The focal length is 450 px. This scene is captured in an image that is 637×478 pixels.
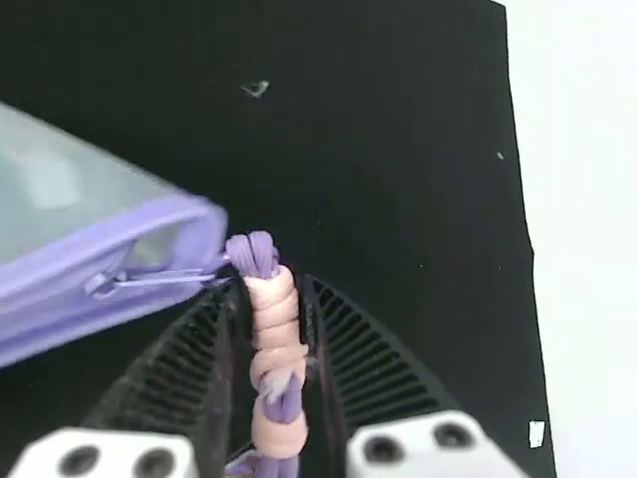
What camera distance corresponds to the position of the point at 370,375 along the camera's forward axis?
9.7cm

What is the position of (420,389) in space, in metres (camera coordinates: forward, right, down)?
(0.094, 0.022, 0.033)

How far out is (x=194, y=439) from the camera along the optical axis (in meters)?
0.081

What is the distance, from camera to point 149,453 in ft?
0.243

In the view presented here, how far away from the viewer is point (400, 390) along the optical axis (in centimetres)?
9.3

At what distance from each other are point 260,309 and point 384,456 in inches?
2.63

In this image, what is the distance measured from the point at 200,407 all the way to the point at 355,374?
0.107 ft

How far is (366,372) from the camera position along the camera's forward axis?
0.098 meters

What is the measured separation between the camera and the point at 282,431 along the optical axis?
139 millimetres

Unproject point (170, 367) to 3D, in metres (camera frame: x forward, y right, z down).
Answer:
(0.097, -0.030, 0.029)

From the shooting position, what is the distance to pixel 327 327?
4.50 inches

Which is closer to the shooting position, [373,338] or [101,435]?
[101,435]

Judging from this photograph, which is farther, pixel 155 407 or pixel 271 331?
pixel 271 331

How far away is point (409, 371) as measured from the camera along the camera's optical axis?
9.8cm

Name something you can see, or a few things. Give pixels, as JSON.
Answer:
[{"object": "zipper cord", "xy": [271, 299]}]

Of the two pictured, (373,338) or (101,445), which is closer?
(101,445)

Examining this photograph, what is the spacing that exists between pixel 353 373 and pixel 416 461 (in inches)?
1.03
